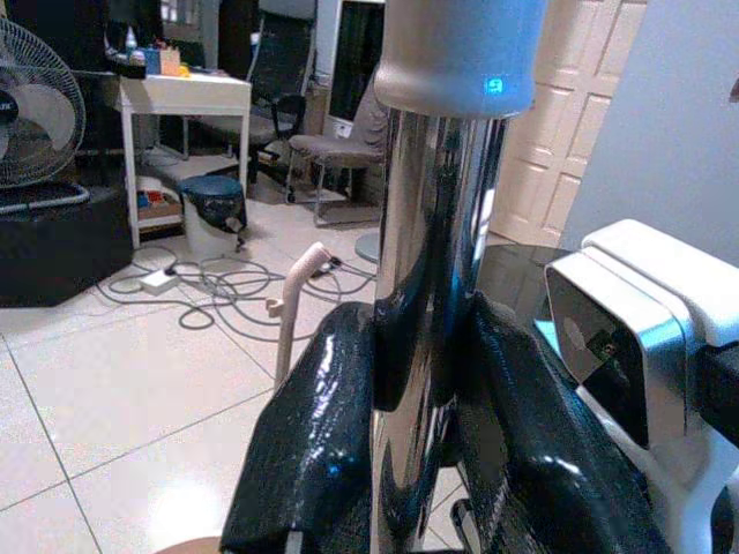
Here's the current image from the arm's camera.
Pixel column 424, row 253 or pixel column 72, row 107, which one's closer? Pixel column 424, row 253 is closest.
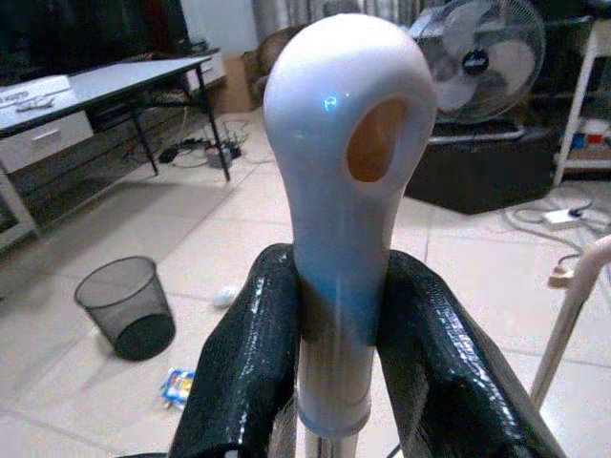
Pixel column 312, row 280 or pixel column 477, row 18, which one's closer? Pixel column 312, row 280 is closest.
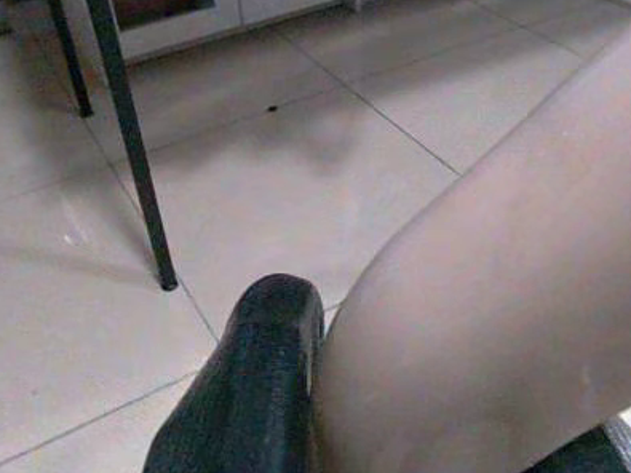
Pixel column 90, row 413 or pixel column 96, row 235, which one's closer? Pixel column 90, row 413 is closest.
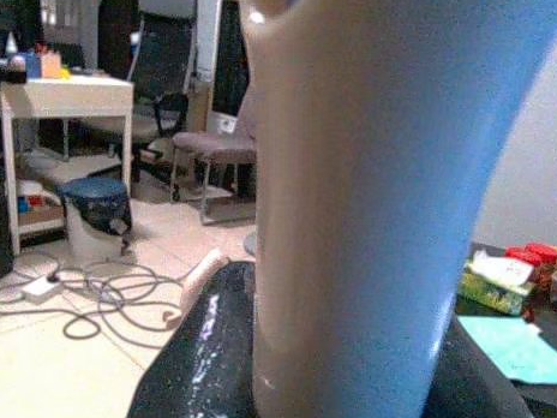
Pixel column 540, row 377 or pixel column 213, row 376, which one's closer? Pixel column 213, row 376 is closest.
